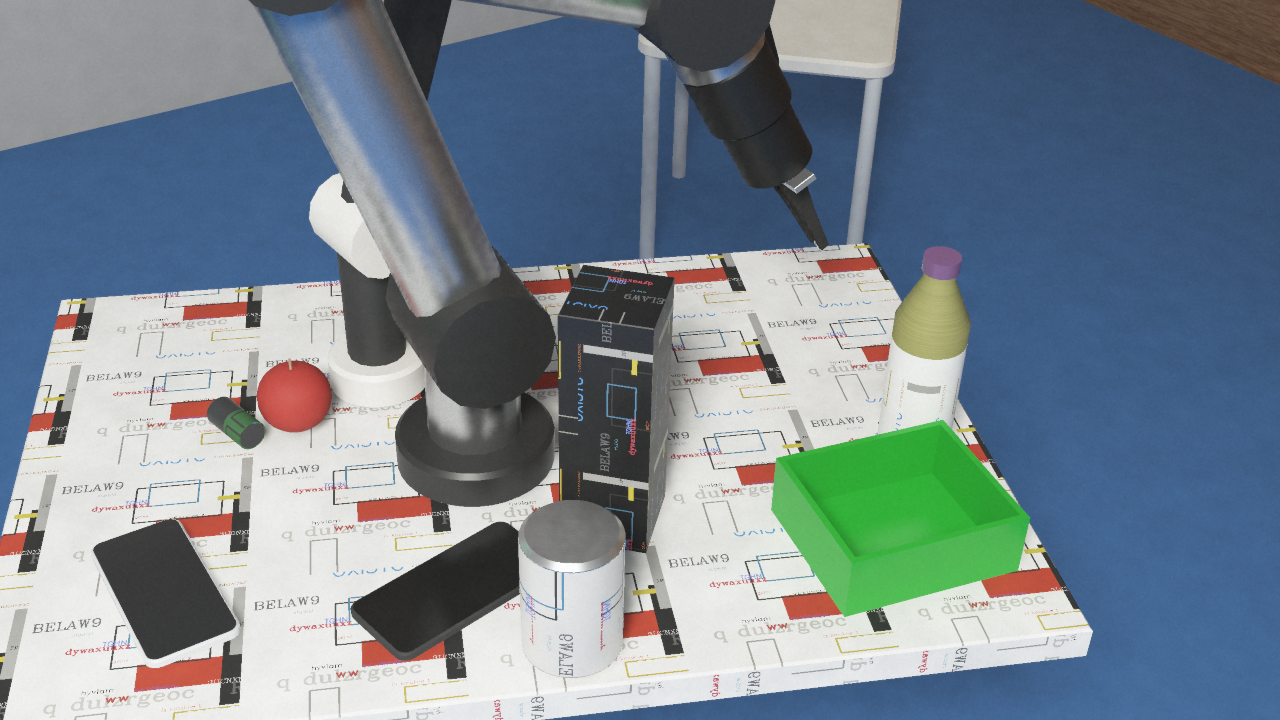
* **less depth (the spot at x=314, y=243 vs the phone at x=443, y=593):** phone at x=443, y=593
* **range the can at x=571, y=588 to the battery at x=236, y=422 (meters):** 0.4
* **the battery at x=236, y=422 depth value (meters):** 1.3
* **depth gap the bin at x=894, y=511 vs the can at x=571, y=588 (meters):** 0.2
* **direct distance the phone at x=443, y=593–the bin at x=894, y=511 (meters):** 0.4
